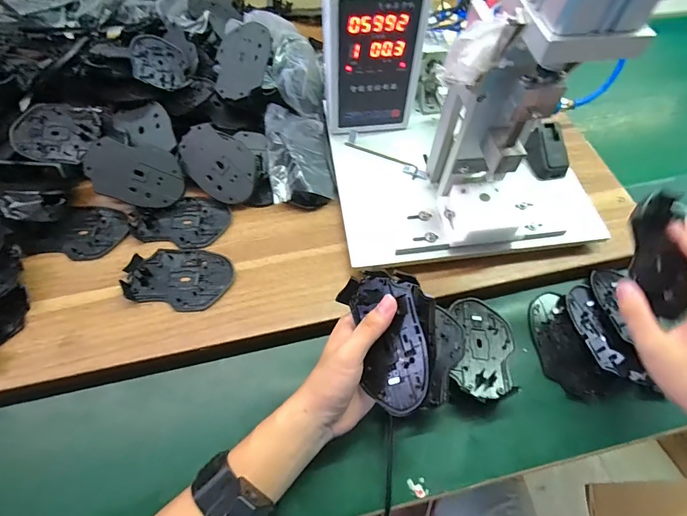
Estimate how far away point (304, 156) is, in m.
0.48
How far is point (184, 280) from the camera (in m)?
0.43
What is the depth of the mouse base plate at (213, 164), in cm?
48.3
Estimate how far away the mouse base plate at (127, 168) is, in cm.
47.5
